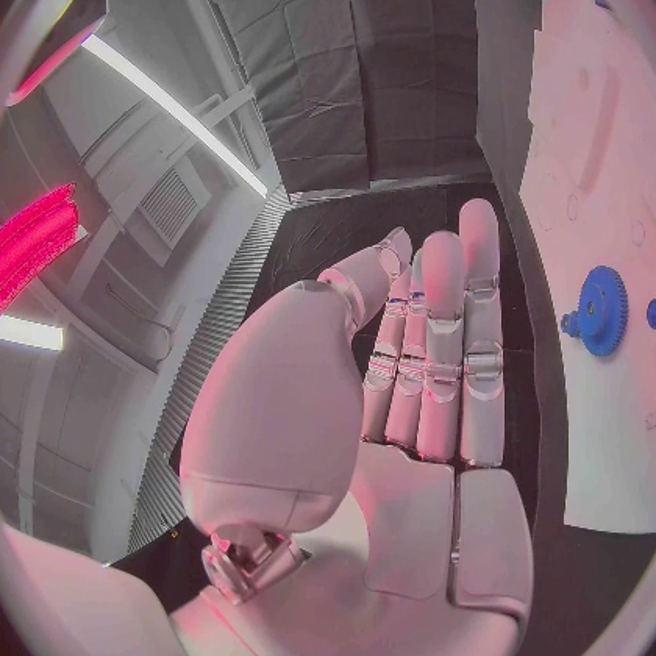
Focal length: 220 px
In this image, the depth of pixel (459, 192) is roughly 98.4 cm.
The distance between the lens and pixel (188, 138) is 106.9 cm.
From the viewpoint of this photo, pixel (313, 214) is 138.4 cm away.
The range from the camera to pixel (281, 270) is 125.4 cm.
